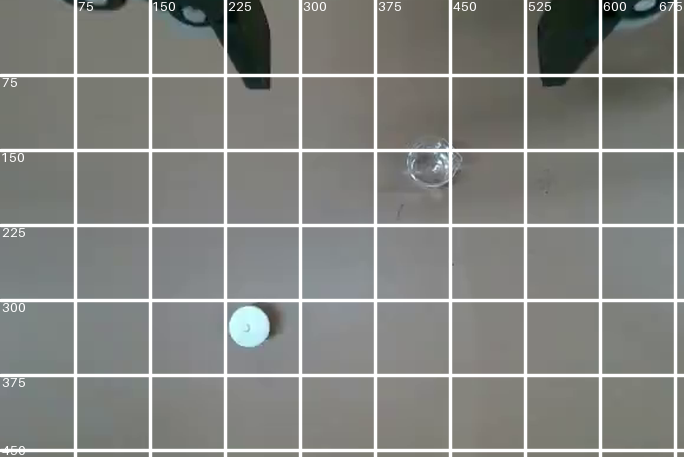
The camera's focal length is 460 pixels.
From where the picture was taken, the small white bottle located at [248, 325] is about 57.7 cm away.
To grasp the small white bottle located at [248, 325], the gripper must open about 5.4 cm.
